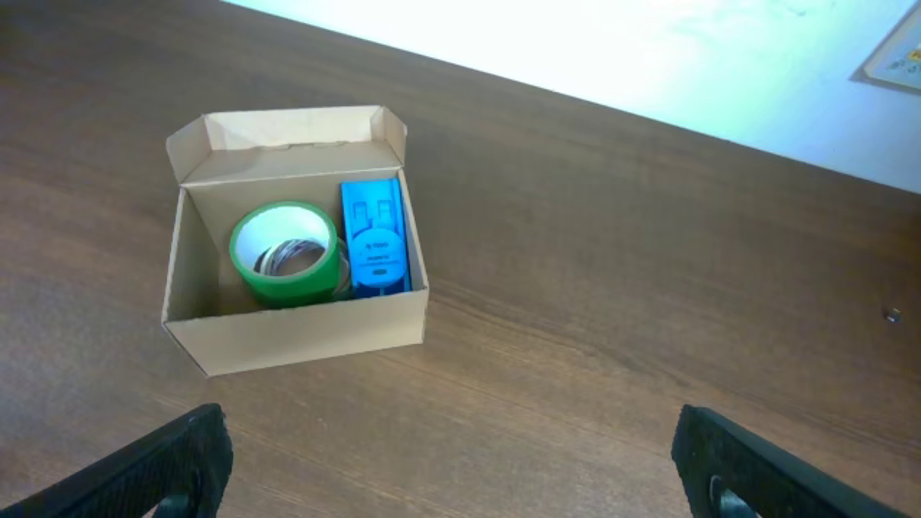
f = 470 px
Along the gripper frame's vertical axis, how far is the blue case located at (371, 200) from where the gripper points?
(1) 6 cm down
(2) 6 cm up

(1) 6 cm down

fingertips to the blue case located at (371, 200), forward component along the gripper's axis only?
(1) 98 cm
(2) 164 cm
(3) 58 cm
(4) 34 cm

(4) 34 cm

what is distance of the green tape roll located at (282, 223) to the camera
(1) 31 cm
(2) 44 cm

(2) 44 cm

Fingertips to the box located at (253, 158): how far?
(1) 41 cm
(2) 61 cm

(1) 41 cm

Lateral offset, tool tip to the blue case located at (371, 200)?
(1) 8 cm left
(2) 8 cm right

(1) 8 cm left

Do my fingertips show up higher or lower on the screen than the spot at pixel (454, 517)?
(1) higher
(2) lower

(1) higher

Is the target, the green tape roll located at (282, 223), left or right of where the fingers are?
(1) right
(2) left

(2) left

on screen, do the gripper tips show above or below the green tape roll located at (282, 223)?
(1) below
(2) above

(1) below

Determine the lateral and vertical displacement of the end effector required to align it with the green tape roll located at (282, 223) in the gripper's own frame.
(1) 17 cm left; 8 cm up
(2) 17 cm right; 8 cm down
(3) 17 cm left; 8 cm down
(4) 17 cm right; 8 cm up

(3) 17 cm left; 8 cm down

